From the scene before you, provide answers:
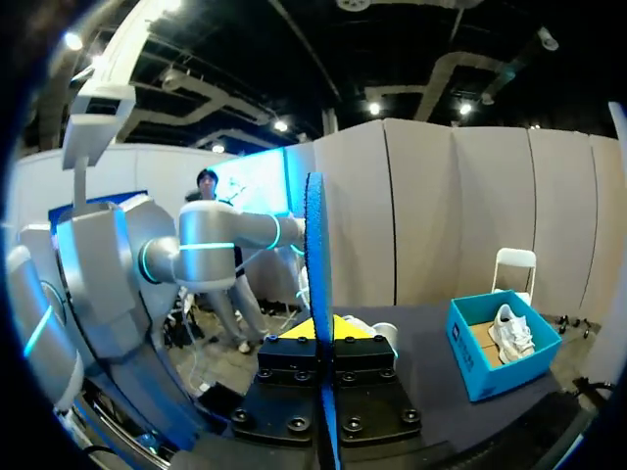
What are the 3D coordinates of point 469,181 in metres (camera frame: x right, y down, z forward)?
(1.286, -0.535, 1.484)

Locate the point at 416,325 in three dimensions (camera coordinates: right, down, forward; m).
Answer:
(0.368, 0.349, 0.741)

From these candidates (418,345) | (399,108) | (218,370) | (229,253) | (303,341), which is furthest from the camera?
(399,108)

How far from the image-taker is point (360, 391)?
0.060 metres

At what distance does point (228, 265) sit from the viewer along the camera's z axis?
0.386m

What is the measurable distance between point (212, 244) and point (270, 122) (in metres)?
5.154

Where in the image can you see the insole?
(315, 294)

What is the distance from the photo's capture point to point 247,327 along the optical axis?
6.322ft

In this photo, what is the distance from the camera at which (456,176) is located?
5.023 feet

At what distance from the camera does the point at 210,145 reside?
4017mm

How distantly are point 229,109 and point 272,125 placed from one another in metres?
1.355

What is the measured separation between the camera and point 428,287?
5.582 feet

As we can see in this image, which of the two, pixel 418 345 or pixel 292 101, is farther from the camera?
pixel 292 101

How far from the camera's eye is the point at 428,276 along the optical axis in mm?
1680

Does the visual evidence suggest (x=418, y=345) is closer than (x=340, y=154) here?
Yes

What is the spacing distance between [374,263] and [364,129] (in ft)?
3.735

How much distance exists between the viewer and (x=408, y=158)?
4.777 ft

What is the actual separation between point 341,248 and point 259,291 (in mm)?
1362
